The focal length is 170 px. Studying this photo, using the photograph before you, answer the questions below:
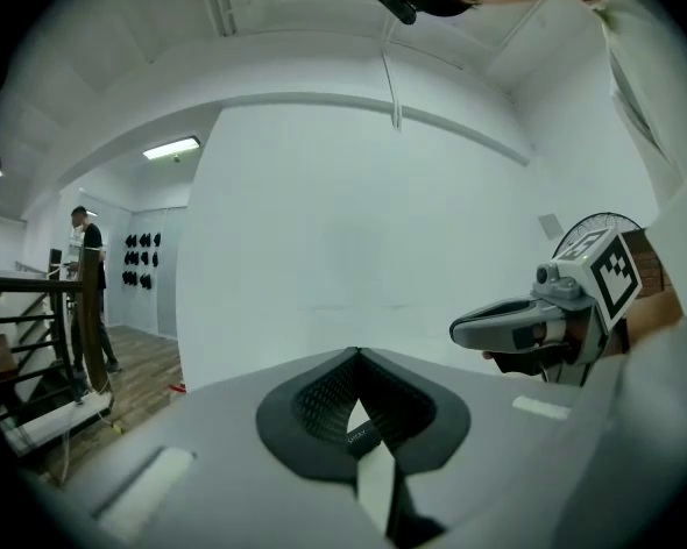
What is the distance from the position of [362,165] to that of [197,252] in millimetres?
816

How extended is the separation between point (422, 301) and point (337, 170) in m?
0.684

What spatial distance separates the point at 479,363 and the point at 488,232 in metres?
0.723

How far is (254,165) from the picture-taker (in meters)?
0.659

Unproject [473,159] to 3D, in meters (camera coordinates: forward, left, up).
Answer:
(0.775, -0.775, 0.690)

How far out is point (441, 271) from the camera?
0.727 metres

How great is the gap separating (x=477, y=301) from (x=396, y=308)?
0.461 meters

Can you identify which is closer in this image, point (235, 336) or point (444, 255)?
point (235, 336)

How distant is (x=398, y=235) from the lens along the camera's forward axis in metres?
0.710

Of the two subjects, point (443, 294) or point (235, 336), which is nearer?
point (235, 336)

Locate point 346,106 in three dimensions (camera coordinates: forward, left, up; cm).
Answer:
(70.4, -0.2, 89.0)

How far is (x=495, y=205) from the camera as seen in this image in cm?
77.9

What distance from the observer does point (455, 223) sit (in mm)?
742

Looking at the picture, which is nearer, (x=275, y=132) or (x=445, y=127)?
(x=275, y=132)

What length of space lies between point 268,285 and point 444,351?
83.2 cm

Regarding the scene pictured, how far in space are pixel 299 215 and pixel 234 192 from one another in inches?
12.50

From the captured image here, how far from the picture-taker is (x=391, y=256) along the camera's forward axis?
2.313 feet

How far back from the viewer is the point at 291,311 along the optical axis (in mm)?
663

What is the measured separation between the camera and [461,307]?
28.89 inches

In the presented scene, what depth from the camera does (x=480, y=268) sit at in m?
0.752

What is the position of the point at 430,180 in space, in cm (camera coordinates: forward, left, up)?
(73.6, -42.3, 46.1)
